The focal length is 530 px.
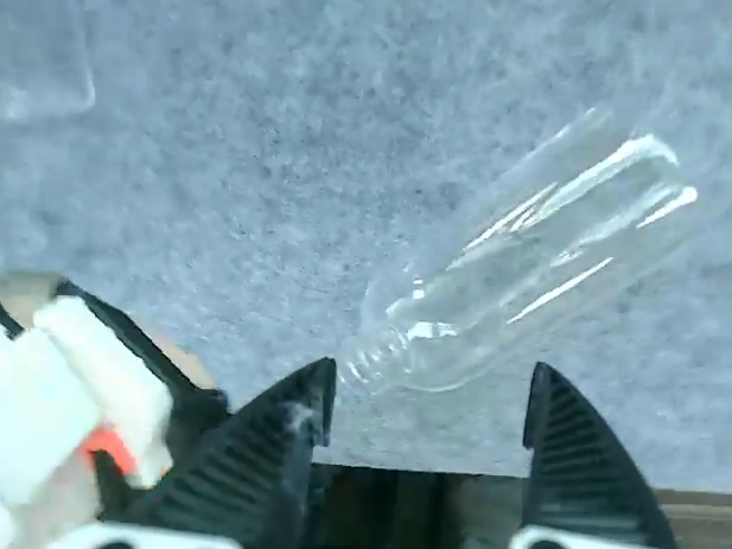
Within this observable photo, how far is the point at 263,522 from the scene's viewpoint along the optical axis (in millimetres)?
83

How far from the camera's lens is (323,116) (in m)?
0.161

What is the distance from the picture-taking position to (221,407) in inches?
8.79

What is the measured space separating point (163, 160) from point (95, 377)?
0.089 m

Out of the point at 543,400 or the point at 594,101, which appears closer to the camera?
the point at 543,400

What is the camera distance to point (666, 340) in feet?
0.551

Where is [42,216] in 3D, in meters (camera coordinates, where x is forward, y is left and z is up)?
(0.199, 0.118, 0.021)

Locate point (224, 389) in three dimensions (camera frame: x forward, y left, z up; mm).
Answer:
(219, 57, -47)

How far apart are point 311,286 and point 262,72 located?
71 millimetres

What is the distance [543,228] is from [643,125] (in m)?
0.038

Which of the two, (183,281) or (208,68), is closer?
(208,68)

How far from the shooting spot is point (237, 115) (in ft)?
0.547

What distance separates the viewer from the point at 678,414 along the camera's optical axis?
178mm

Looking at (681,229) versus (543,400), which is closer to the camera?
(543,400)

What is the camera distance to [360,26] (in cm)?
14.8

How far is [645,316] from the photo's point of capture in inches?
6.54

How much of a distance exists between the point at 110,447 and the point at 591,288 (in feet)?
0.594

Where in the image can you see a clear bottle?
(532, 283)
